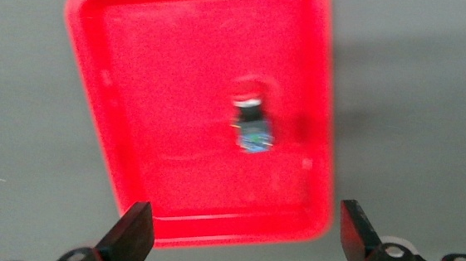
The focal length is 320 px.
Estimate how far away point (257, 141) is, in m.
0.37
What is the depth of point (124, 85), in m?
0.37
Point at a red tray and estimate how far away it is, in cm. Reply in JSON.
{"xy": [149, 65], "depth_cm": 36.5}
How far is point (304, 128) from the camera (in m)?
0.39
